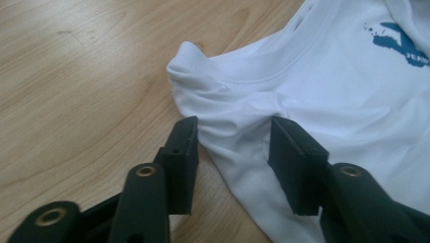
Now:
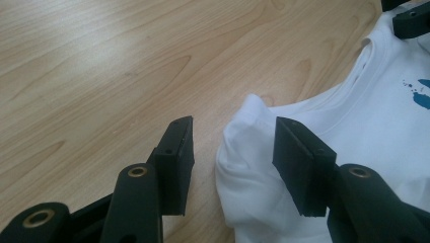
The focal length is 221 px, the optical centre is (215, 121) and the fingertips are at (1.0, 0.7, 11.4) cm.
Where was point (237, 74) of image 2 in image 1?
[170, 26]
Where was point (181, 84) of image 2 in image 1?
[111, 38]
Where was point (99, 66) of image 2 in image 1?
[35, 26]
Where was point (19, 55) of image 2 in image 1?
out of view
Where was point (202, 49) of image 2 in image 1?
[138, 5]
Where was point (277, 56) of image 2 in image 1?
[214, 7]
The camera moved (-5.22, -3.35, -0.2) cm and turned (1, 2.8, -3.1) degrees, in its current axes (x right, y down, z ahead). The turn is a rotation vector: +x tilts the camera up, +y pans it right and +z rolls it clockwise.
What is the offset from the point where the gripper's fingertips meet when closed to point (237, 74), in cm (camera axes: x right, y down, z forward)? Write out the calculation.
In image 1: (170, 26)
Lens distortion: small
Corrected for the turn = (170, 26) rotated by (-1, -2.8, 3.1) degrees = (164, 27)
Parallax in x = 164 − 237 = -73 px
Pixels from centre = 164 − 215 = -51 px
Depth = (focal length × move right − pixels from centre × move ahead) / parallax = (221 × (-5.22) − (-51) × (-0.2)) / (-73) = (-1153.62 − 10.2) / (-73) = -1163.82 / (-73) = 15.9 cm
Right of the camera = (x − centre x) × depth / focal length = (237 − 215) × 15.9 / 221 = 1.6 cm
Down from the camera = (y − centre y) × depth / focal length = (74 − 121) × 15.9 / 221 = -3.4 cm
From the fingertips = (right, down, depth) − fingertips = (1.6, -3.4, 15.9) − (1.0, 0.7, 11.4) = (0.6, -4.1, 4.5) cm
Between the fingers? no
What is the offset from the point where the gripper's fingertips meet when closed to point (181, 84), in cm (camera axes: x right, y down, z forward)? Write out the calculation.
In image 1: (111, 38)
Lens distortion: small
Corrected for the turn = (111, 38) rotated by (-1, -2.8, 3.1) degrees = (103, 35)
Parallax in x = 103 − 181 = -78 px
Pixels from centre = 103 − 215 = -112 px
Depth = (focal length × move right − pixels from centre × move ahead) / parallax = (221 × (-5.22) − (-112) × (-0.2)) / (-78) = (-1153.62 − 22.4) / (-78) = -1176.02 / (-78) = 15.1 cm
Right of the camera = (x − centre x) × depth / focal length = (181 − 215) × 15.1 / 221 = -2.3 cm
Down from the camera = (y − centre y) × depth / focal length = (84 − 121) × 15.1 / 221 = -2.5 cm
From the fingertips = (right, down, depth) − fingertips = (-2.3, -2.5, 15.1) − (1.0, 0.7, 11.4) = (-3.3, -3.2, 3.7) cm
Between the fingers? no
